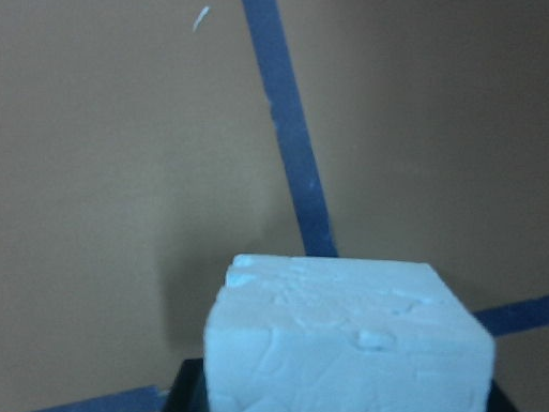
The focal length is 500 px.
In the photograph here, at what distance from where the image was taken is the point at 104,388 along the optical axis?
0.17 m

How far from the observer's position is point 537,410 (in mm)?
165

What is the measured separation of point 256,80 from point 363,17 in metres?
0.04

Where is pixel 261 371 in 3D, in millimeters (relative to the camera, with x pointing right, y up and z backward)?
(-3, -35, -106)

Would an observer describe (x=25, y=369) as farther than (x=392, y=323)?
Yes

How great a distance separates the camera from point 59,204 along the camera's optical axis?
0.531ft

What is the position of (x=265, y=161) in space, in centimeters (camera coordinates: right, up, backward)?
(-0.3, 1.4, -15.6)

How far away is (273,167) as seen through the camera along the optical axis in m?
0.16

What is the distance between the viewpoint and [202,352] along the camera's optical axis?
0.17m

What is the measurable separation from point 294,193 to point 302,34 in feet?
0.16

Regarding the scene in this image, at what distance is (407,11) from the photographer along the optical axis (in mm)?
147

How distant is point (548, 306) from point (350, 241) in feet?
0.22

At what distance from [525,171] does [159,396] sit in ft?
0.46

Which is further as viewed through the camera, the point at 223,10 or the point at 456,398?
the point at 223,10

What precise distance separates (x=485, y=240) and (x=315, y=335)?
81mm

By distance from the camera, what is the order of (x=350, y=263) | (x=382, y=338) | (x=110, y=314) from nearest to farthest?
(x=382, y=338)
(x=350, y=263)
(x=110, y=314)

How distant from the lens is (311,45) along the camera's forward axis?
0.491 ft

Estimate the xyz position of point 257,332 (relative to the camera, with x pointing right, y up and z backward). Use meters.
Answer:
(-0.004, -0.026, -0.104)

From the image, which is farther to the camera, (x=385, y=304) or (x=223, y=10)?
(x=223, y=10)

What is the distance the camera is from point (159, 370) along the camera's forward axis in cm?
17.0

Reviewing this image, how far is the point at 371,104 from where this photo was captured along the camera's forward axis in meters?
0.15

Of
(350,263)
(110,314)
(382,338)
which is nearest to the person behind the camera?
(382,338)

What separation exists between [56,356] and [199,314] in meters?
0.05
